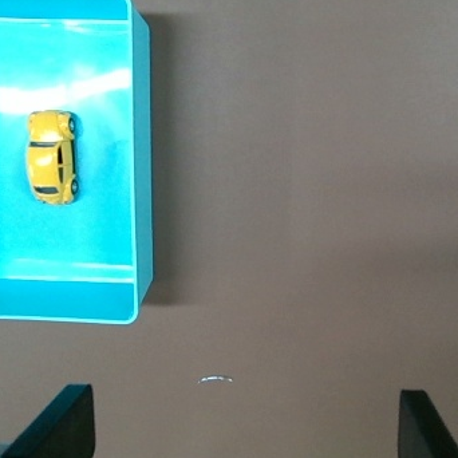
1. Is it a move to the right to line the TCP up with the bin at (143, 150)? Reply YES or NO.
NO.
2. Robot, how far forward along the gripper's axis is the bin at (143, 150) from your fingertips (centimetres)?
Ignoring sideways offset, the bin at (143, 150) is ahead of the fingertips along the gripper's axis by 39.9 cm.
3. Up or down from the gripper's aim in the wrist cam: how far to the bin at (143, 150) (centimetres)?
The up/down move of the end effector in its own frame that lines it up with the bin at (143, 150) is 10.5 cm up.
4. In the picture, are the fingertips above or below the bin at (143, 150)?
In the picture, the fingertips are below the bin at (143, 150).
